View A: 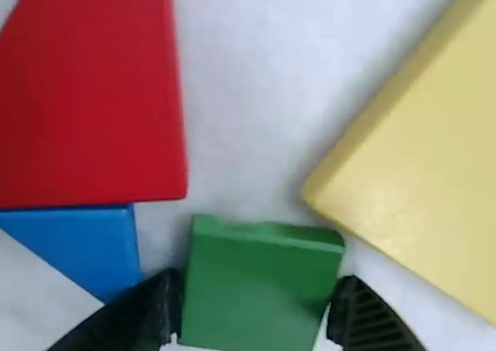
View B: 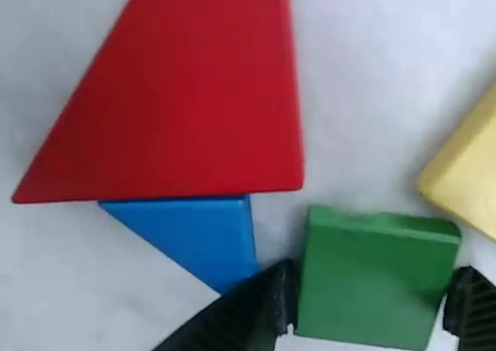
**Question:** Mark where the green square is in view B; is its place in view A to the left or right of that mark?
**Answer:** left

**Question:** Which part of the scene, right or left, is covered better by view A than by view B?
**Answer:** right

